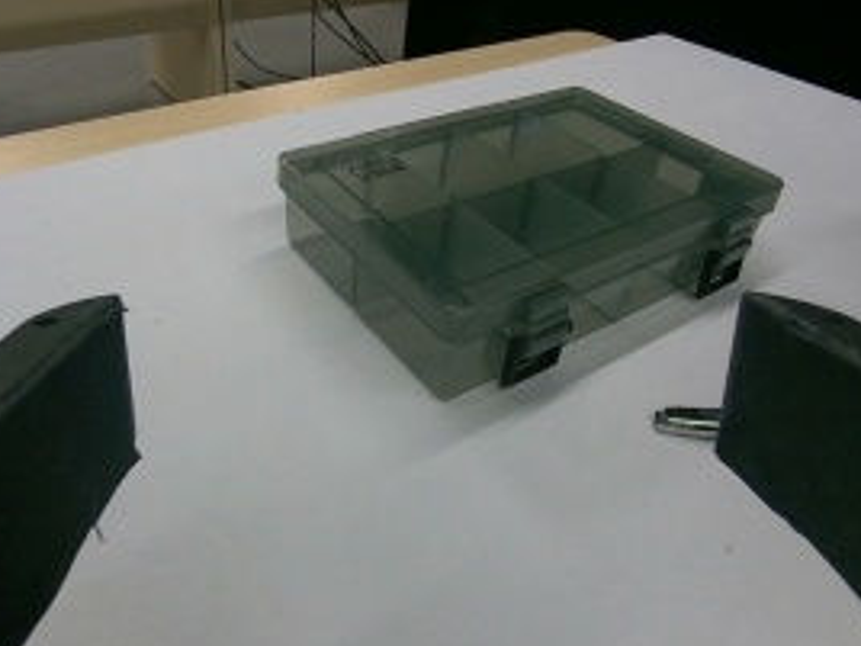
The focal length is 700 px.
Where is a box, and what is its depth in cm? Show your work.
Location: (528, 220)
Edge pixels: (328, 283), (783, 181)
Size in pixels = √((783 - 328)² + (283 - 181)²) = 466 px
True size ≈ 21.3 cm
Depth = focal length · true size / size in pixels = 700 · 21.3 / 466 = 32.0 cm
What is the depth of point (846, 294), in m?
0.33
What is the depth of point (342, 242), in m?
0.28
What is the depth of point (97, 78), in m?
2.23
